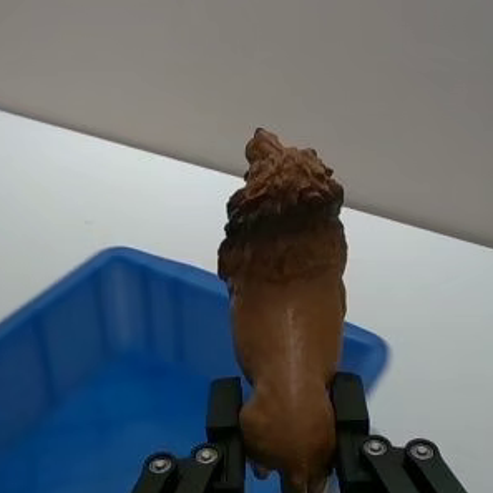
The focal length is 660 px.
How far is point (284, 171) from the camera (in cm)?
16.6
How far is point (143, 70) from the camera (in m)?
0.635
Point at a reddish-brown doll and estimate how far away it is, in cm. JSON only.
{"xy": [283, 278], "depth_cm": 16.7}
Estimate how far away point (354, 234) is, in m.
0.542
